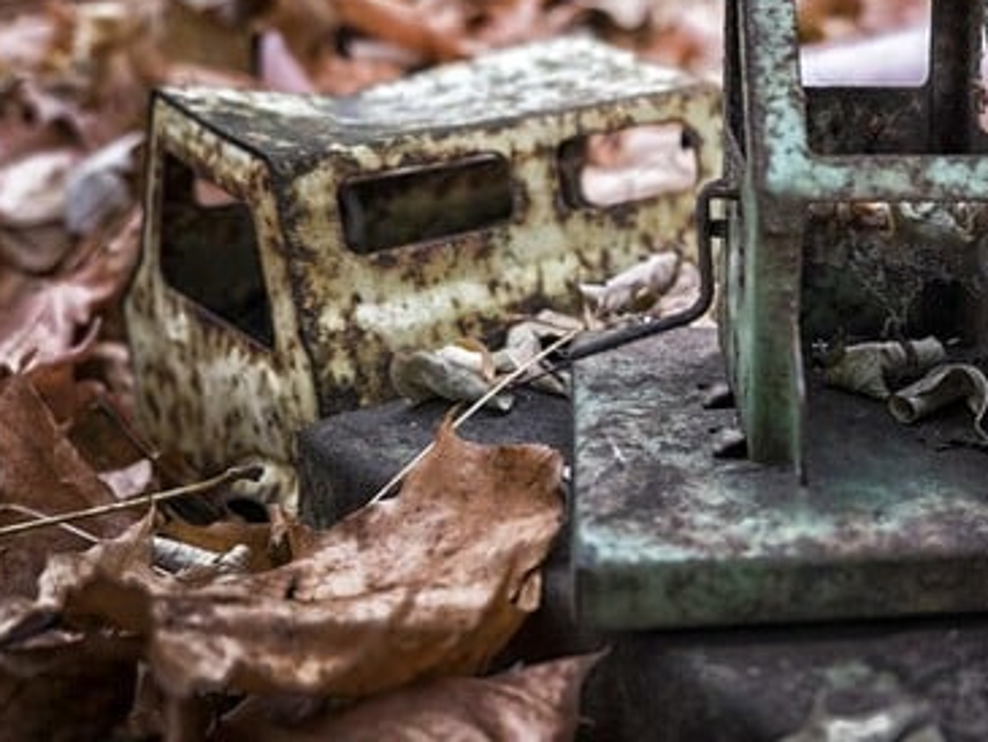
the thin metal rod @ (675, 315) grip opening (centimetres)	0.3
